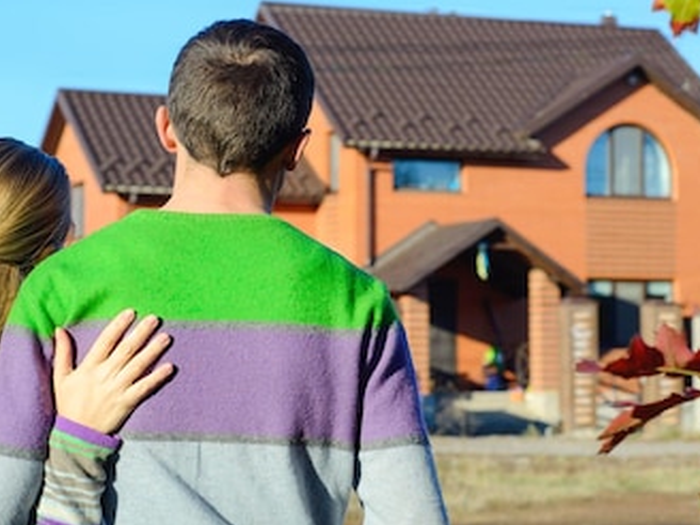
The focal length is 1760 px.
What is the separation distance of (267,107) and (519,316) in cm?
3057

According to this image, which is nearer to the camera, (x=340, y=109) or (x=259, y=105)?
(x=259, y=105)

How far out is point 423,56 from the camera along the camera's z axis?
3352 centimetres

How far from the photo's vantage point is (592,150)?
32539 millimetres

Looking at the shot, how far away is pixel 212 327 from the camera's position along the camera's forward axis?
255 centimetres

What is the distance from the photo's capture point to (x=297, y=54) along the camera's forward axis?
2.74 m

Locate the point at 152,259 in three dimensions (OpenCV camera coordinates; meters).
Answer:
(-0.29, 0.00, 2.56)

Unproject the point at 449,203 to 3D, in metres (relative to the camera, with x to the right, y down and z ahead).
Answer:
(1.78, -1.05, 31.65)

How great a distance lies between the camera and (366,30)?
33.7 meters

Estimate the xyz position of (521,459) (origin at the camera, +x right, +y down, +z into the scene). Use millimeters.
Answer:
(2188, 2517, 22533)

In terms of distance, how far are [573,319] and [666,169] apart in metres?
6.46

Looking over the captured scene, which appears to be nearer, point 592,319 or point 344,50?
point 592,319

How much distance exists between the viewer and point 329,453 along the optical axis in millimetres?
2593

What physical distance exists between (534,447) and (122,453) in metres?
22.7

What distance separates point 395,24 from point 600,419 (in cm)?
918

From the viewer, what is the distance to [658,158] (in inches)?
1307

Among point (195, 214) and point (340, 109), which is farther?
point (340, 109)

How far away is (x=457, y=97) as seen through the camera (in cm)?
3248

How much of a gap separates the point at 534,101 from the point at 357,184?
4.15 meters

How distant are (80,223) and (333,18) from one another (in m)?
6.30

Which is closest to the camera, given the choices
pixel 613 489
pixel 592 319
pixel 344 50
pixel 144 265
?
pixel 144 265

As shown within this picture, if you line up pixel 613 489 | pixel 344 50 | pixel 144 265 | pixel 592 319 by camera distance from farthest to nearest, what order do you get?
pixel 344 50 > pixel 592 319 > pixel 613 489 > pixel 144 265

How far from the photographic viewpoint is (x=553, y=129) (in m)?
32.1
